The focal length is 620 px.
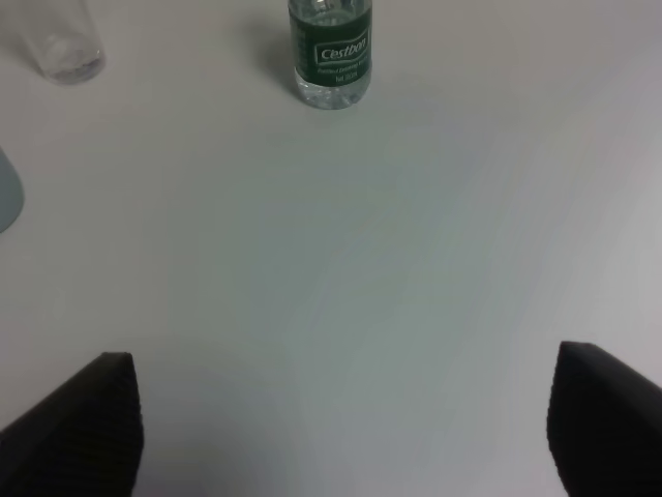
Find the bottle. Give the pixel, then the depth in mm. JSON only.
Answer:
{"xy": [331, 54], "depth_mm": 445}

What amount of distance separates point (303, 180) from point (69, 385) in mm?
354

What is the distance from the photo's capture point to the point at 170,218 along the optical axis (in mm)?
435

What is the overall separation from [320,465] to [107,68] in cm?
38.1

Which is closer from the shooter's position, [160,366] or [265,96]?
[160,366]

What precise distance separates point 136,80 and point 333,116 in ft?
0.563

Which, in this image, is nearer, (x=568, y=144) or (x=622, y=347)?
(x=622, y=347)

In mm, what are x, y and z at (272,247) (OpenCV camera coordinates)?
(-38, -3, 417)

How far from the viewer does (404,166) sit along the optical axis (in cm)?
45.4

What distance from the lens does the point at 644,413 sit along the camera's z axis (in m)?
0.095

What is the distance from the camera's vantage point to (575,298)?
384mm

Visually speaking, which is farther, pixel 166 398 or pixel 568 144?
pixel 568 144

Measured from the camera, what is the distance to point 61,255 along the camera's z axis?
420 millimetres

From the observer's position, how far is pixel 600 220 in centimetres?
41.8

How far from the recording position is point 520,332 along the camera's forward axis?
0.372 metres

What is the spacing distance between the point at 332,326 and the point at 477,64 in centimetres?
26.9

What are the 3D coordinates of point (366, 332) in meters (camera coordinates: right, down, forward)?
(0.023, 0.048, 0.376)

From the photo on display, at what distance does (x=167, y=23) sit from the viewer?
1.859 feet
